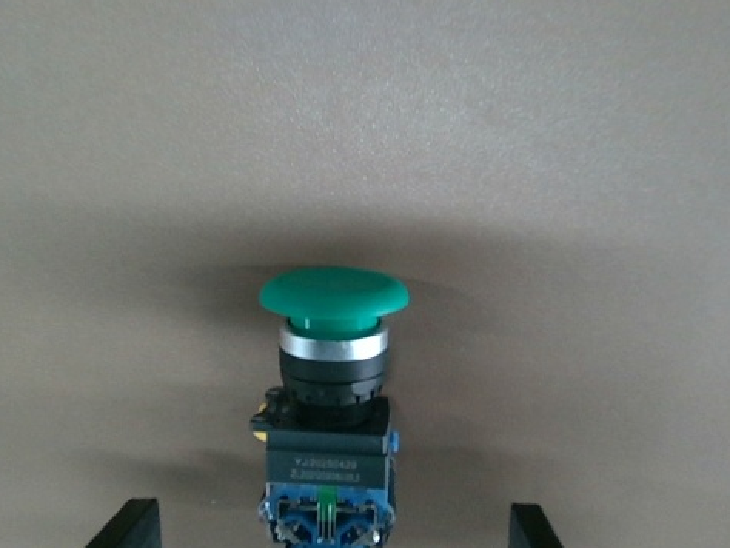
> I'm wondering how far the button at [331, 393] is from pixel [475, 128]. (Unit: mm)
The actual distance between pixel [475, 128] and the button at [331, 393] is close to 83 mm.
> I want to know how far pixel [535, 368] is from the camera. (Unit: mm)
The distance between the lens and pixel [535, 368] is 177 mm.
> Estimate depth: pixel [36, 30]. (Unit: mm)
The distance from the camera to pixel [36, 30] is 170 mm.
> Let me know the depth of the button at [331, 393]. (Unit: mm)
The distance between the camera and the button at [331, 393] comes out to 155 mm.
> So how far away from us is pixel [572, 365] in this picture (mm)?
The photo places pixel [572, 365] at a depth of 176 mm.
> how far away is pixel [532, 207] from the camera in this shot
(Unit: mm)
Pixel [532, 207] appears at a camera distance of 170 mm.
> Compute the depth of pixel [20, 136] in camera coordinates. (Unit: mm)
The range from the camera to pixel [20, 136] is 175 mm.
